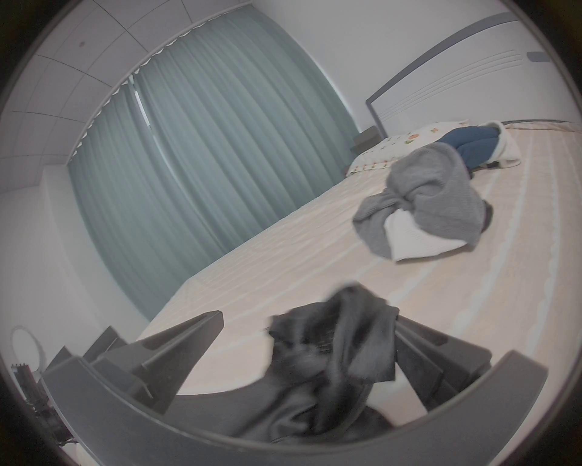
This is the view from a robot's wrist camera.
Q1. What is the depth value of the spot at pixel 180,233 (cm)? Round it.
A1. About 131 cm.

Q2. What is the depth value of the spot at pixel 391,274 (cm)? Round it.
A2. About 19 cm.

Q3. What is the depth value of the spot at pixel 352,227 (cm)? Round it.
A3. About 37 cm.

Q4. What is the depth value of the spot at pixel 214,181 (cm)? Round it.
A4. About 124 cm.

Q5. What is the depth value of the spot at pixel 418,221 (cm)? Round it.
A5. About 17 cm.

